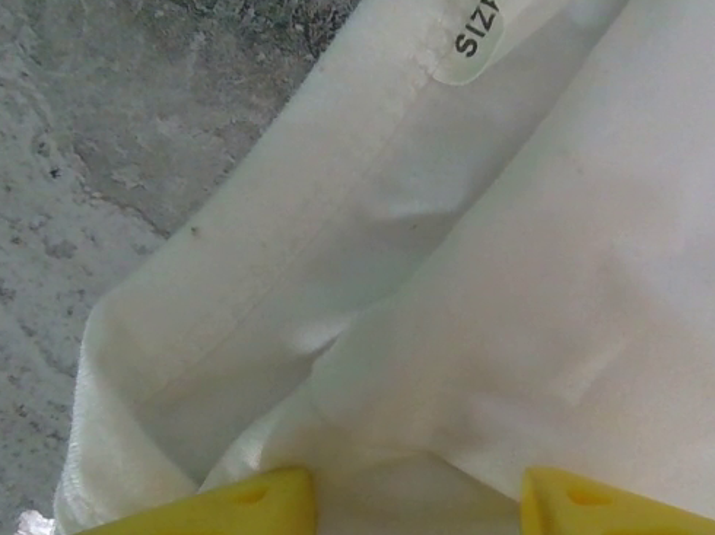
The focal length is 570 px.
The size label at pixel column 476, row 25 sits 4 inches from the camera.
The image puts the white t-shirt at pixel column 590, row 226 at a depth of 4 inches.
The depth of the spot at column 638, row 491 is 4 inches.
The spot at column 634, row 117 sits 4 inches from the camera.
